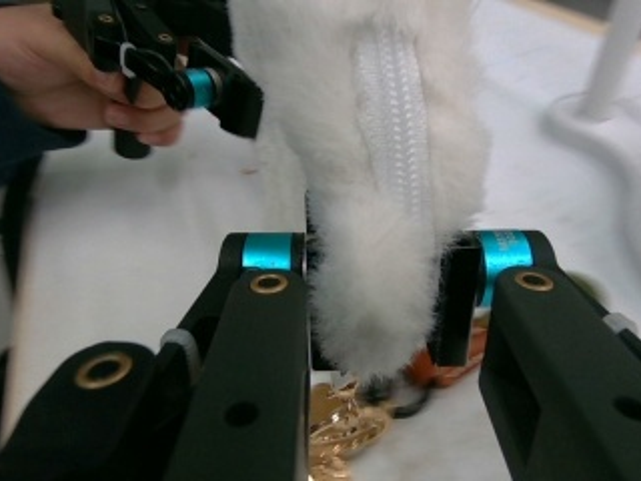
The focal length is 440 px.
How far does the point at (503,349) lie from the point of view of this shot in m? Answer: 0.075 metres.
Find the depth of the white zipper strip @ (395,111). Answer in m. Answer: 0.087 metres or so.
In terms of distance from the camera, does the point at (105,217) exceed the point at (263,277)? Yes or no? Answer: Yes.
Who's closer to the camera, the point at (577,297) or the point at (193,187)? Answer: It looks like the point at (577,297) is nearer.
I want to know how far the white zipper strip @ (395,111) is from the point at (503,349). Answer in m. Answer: Roughly 0.050 metres in a straight line.
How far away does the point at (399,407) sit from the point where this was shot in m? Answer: Around 0.174 metres.
